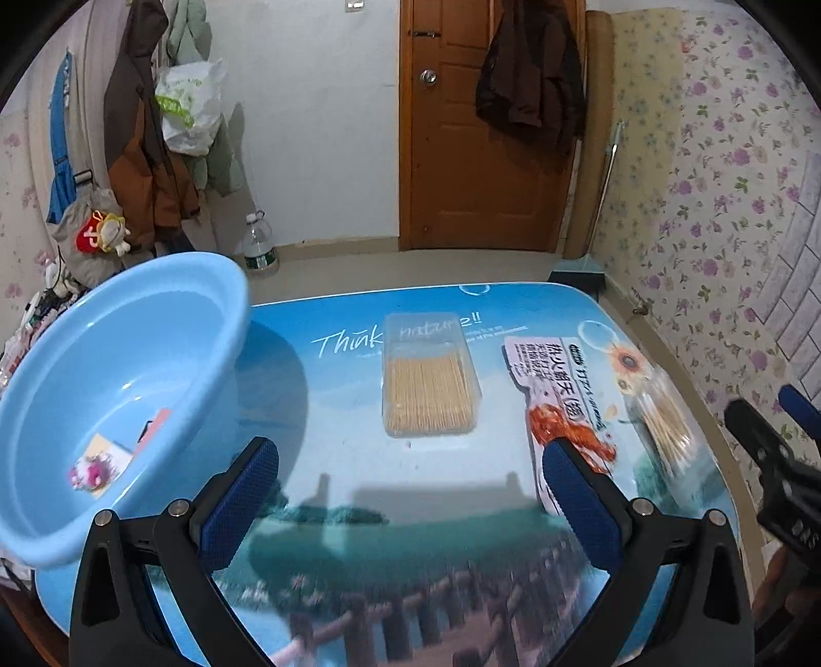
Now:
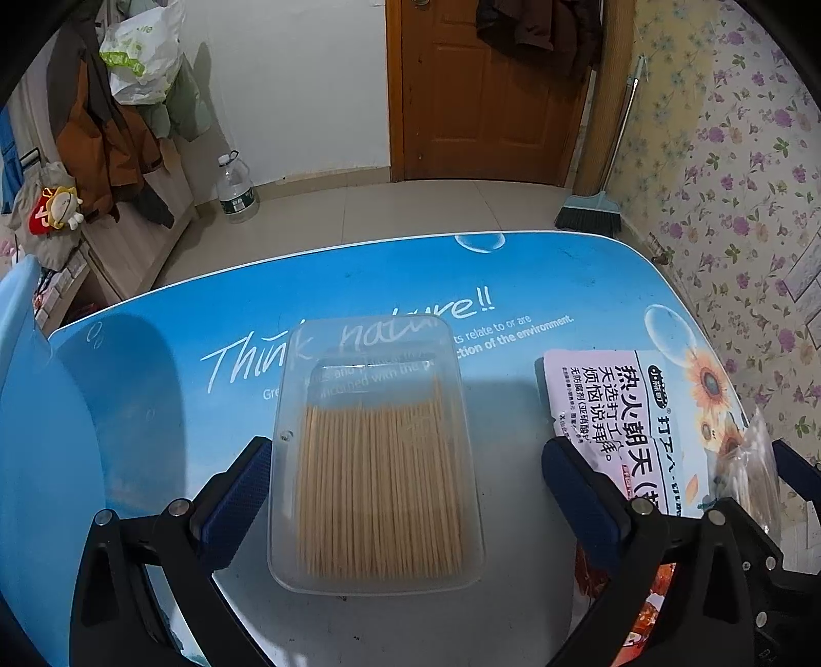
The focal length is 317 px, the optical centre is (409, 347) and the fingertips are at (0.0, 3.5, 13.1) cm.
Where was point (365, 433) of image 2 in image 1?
[419, 368]
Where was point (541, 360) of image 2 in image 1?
[504, 343]
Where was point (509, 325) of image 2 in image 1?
[490, 329]
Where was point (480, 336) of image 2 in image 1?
[473, 334]
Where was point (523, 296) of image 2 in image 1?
[499, 316]
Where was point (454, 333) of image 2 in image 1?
[462, 331]
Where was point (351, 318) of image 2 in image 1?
[404, 324]
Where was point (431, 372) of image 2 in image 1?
[449, 347]
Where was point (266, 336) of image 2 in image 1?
[354, 332]
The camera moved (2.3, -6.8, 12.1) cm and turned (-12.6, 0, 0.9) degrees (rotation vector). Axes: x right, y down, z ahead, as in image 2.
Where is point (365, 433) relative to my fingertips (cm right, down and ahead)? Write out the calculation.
Same point in image 1: (419, 368)
Lens distortion: small
With the camera's turn undone = (419, 368) rotated by (12.6, 0, -0.9) degrees = (419, 298)
Shift in y = 298 - 433 = -135 px
Pixels from centre = 298 - 347 = -49 px
Depth = (focal length * move down - pixels from centre * move ahead) / shift = (317 * (-6.8) - (-49) * 12.1) / (-135) = (-2155.6 - (-592.9)) / (-135) = -1562.7 / (-135) = 11.6 cm
Right of the camera: about -1.7 cm
Down from the camera: about 3.3 cm
Offset = (right, down, depth) - fingertips = (-1.7, 3.3, 11.6) - (0.0, 3.5, 13.1) = (-1.7, -0.2, -1.5) cm
Between the fingers? yes
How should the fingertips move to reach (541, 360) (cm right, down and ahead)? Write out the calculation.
Same point in image 1: (504, 343)
Lens distortion: small
With the camera's turn undone = (504, 343) rotated by (12.6, 0, -0.9) degrees = (506, 270)
Shift in y = 270 - 360 = -90 px
Pixels from centre = 270 - 347 = -77 px
Depth = (focal length * move down - pixels from centre * move ahead) / shift = (317 * (-6.8) - (-77) * 12.1) / (-90) = (-2155.6 - (-931.7)) / (-90) = -1223.9 / (-90) = 13.6 cm
Right of the camera: about 6.1 cm
Down from the camera: about 0.6 cm
Offset = (right, down, depth) - fingertips = (6.1, 0.6, 13.6) - (0.0, 3.5, 13.1) = (6.1, -2.9, 0.5) cm
Between the fingers? no
